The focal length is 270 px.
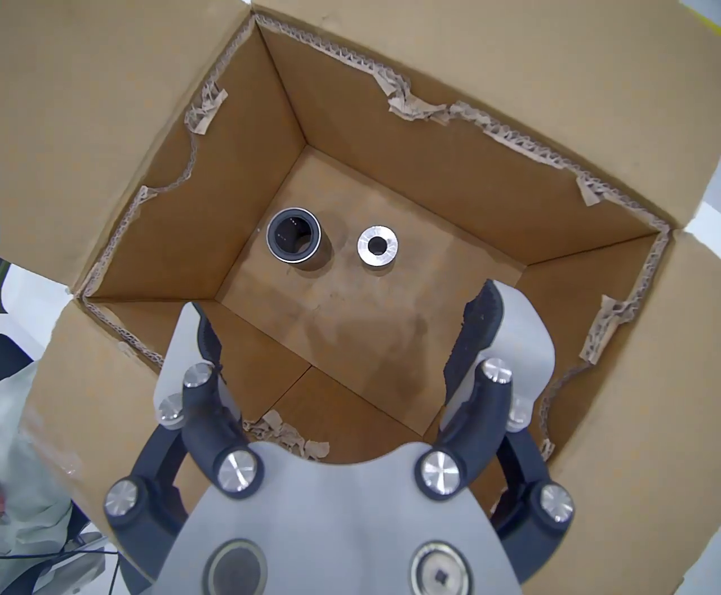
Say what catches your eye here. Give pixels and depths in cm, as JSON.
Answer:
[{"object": "dark hollow cylinder", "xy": [294, 235], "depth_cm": 27.8}]

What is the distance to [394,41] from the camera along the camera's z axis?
0.498 ft

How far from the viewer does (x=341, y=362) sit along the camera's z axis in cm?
29.7

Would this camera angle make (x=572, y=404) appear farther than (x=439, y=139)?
No

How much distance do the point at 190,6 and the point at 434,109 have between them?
0.168 meters

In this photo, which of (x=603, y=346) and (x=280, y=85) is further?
(x=280, y=85)

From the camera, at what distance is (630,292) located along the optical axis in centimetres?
13.7

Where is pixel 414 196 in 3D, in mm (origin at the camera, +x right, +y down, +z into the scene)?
(71, -99, 290)

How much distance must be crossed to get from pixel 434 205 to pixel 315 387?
0.724 feet

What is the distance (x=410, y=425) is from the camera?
0.287m

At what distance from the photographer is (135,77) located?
15.2cm

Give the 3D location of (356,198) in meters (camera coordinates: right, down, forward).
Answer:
(0.008, -0.101, 0.307)

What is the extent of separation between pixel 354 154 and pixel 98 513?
0.349 meters

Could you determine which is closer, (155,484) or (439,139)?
(155,484)

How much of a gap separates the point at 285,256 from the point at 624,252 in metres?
0.247

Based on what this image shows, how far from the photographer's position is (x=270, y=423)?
166 millimetres

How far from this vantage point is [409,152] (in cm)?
22.2

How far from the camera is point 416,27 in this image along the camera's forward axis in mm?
149
